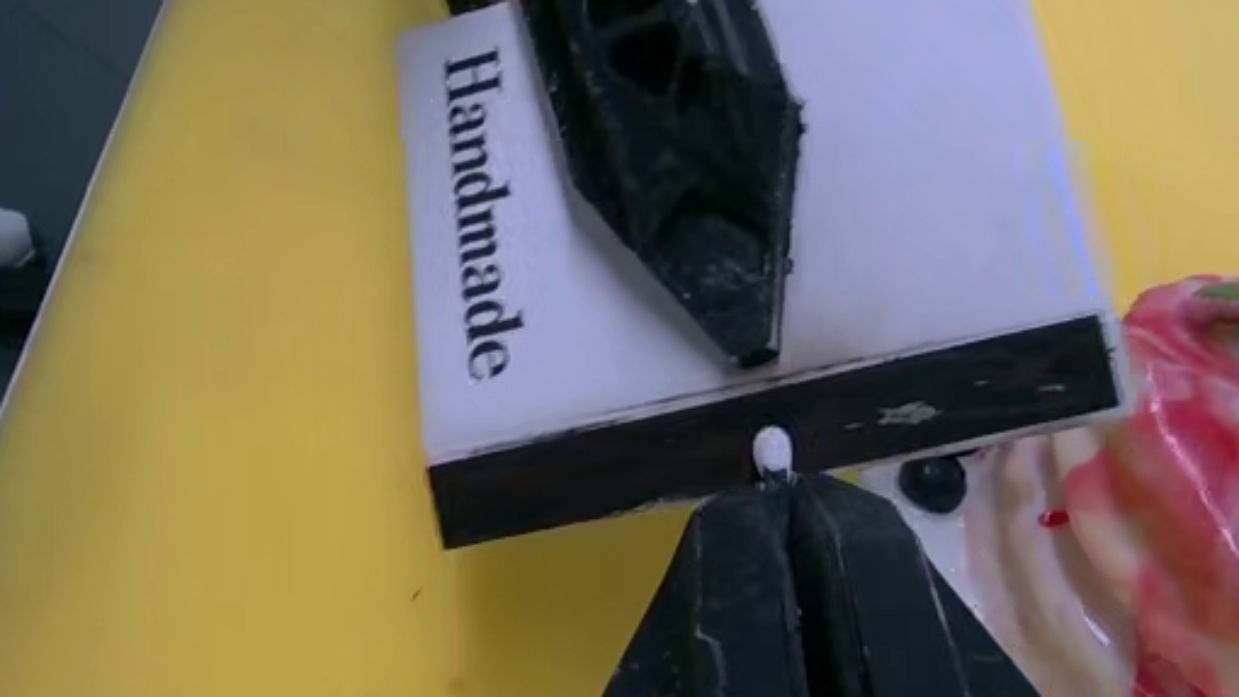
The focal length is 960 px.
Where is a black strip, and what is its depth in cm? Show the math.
Location: (1045, 375)
Edge pixels: (437, 509), (1108, 361)
Span in pixels = √((1108 - 437)² + (509 - 361)²) = 687 px
True span ≈ 8.0 cm
Depth = focal length · true span / span in pixels = 960 · 8.0 / 687 = 11.2 cm
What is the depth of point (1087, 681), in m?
0.168
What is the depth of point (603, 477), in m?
0.113
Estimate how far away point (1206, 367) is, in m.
0.156
